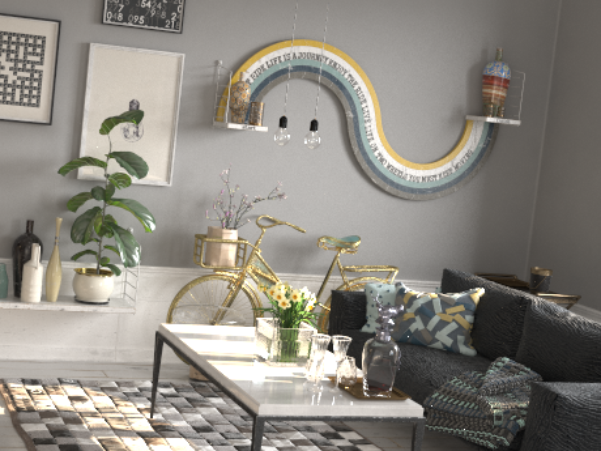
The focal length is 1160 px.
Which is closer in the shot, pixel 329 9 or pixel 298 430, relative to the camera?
pixel 298 430

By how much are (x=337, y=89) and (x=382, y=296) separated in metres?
1.38

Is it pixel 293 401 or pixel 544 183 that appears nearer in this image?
pixel 293 401

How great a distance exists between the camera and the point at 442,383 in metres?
5.78

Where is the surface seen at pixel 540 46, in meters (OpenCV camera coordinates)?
(1.60, -1.20, 7.84)

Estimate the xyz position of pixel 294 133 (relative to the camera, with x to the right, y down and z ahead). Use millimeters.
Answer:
(-39, -575, 7254)

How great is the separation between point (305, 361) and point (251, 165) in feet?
7.48

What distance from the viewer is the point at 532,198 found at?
799 cm

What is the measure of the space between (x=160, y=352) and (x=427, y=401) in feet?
4.37

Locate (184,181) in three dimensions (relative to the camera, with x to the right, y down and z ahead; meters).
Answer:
(-0.71, -0.27, 7.02)

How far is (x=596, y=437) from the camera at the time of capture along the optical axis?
5.00m

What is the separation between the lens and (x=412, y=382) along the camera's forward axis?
593cm

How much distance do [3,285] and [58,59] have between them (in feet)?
4.41

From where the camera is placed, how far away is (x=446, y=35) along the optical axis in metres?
7.57

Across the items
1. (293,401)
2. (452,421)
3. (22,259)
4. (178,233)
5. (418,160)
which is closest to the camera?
(293,401)

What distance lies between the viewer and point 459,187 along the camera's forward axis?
7.71 meters

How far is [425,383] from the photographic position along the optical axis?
5.84 m

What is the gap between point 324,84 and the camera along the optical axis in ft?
23.8

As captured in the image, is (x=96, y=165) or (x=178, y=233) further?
(x=178, y=233)

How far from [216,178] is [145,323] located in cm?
99

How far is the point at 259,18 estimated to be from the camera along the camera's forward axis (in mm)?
7063

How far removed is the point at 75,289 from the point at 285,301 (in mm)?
1989

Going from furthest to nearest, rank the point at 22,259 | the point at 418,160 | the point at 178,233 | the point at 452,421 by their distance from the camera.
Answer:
the point at 418,160
the point at 178,233
the point at 22,259
the point at 452,421
